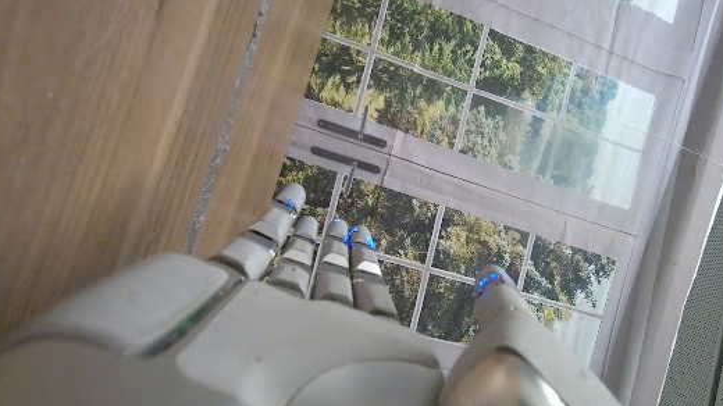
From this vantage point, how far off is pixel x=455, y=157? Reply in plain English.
58.7 centimetres or so.

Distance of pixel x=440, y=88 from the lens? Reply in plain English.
Approximately 59.2 centimetres.

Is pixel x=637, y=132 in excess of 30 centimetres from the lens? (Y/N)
Y.

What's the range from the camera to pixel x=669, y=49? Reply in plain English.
61.9 centimetres from the camera.

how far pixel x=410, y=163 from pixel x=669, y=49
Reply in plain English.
Somewhere around 60.7 centimetres.

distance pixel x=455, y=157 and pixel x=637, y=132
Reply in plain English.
Best guess: 40.4 centimetres.

